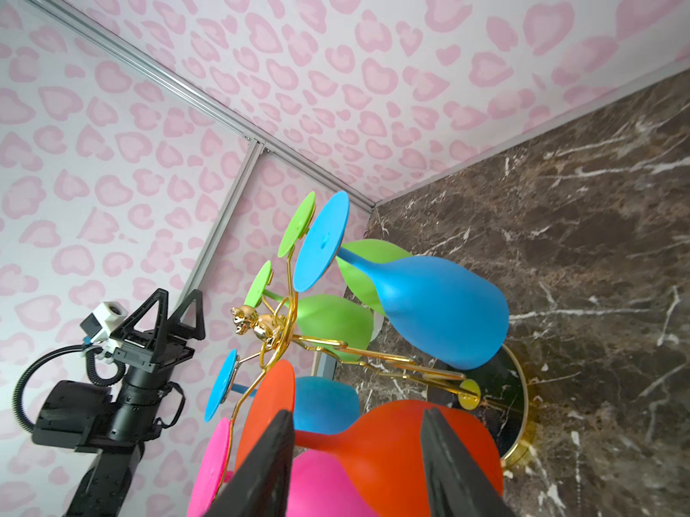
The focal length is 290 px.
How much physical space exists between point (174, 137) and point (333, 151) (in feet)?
1.35

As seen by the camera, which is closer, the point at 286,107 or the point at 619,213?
the point at 619,213

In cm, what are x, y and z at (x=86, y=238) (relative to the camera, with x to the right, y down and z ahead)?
(-59.1, -4.3, 68.6)

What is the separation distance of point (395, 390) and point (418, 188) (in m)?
0.46

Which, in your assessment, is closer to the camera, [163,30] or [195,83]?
[163,30]

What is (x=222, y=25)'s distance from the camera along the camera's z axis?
0.58m

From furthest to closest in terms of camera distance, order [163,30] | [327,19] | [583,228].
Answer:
[163,30]
[327,19]
[583,228]

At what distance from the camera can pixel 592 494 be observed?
255 millimetres

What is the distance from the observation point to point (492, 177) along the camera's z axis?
0.53 metres

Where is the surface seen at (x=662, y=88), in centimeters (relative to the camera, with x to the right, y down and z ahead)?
(38.1, -19.2, 33.5)

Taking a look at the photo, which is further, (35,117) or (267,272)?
(35,117)

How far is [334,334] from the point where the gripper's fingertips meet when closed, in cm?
32.2

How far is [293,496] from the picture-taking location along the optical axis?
0.653 ft

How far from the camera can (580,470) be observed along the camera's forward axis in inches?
10.55

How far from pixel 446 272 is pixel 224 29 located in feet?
2.11

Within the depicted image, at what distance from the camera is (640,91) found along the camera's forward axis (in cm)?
35.7

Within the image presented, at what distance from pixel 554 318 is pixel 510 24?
0.37 metres

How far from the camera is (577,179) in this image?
0.38 m

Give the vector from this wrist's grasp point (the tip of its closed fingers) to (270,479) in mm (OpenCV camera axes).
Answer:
(-19, -6, -30)

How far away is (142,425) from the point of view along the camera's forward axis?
42.3 cm

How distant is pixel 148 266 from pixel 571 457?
856mm

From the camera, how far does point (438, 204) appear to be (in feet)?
2.09

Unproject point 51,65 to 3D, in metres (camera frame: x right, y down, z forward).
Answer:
(-0.657, -0.407, 0.678)

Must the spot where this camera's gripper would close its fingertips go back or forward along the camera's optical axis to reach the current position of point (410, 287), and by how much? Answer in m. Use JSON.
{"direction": "forward", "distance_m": 0.130}

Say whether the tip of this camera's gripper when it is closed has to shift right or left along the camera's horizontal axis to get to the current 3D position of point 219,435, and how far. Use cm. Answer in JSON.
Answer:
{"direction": "left", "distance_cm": 10.9}

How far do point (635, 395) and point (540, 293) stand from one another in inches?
5.30

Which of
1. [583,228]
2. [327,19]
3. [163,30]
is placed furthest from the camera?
[163,30]
